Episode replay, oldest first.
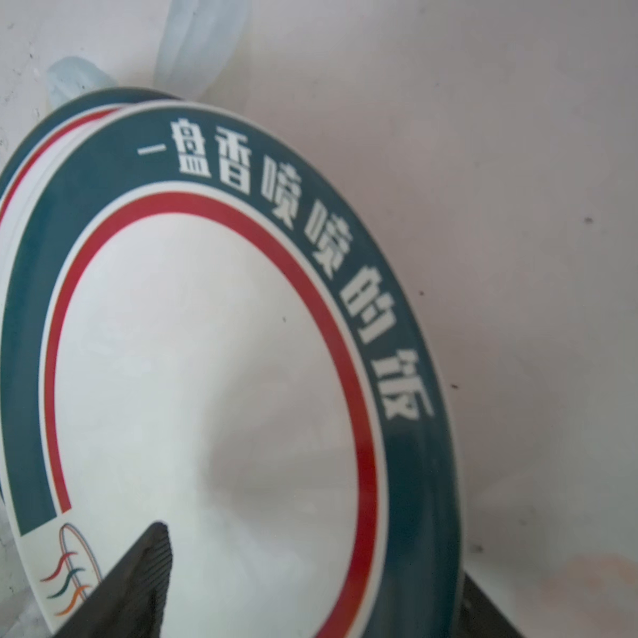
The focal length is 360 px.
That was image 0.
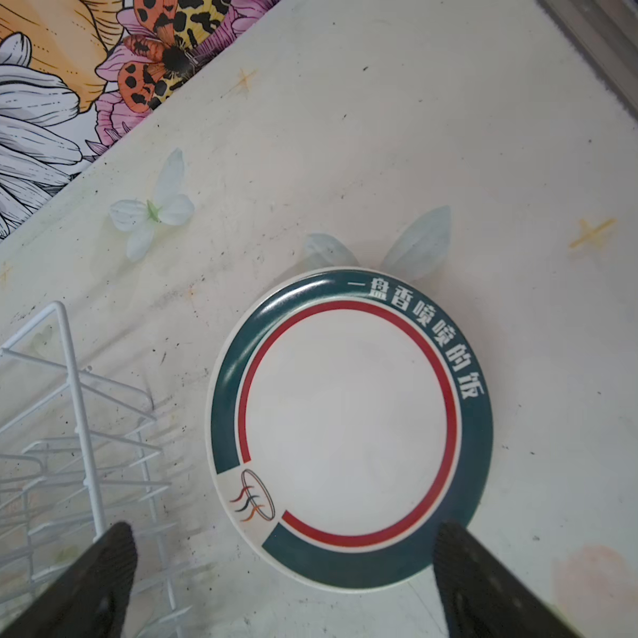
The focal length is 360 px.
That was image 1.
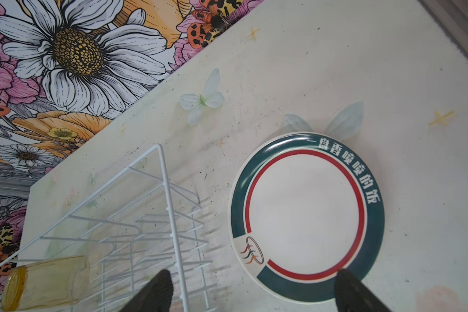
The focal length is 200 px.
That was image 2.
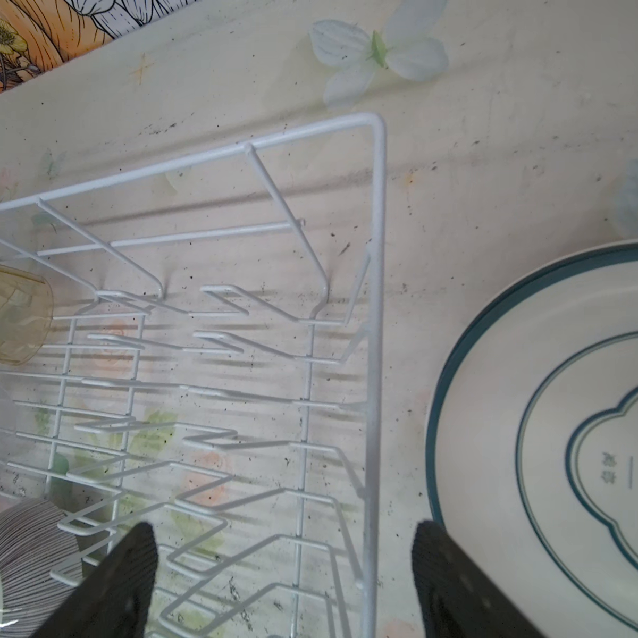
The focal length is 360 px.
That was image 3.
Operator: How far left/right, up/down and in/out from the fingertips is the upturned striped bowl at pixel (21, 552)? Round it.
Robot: Left 7 in; down 6 in; forward 4 in.
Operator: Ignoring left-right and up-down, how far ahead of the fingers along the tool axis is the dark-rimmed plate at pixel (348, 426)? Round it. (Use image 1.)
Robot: 4 in.
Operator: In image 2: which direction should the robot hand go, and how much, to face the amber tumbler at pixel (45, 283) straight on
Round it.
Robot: Left 14 in; down 9 in.
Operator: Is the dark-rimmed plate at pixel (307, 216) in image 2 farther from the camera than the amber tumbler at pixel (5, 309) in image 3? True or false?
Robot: False.
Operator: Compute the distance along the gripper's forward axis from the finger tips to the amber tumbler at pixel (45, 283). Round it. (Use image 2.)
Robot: 6 in.
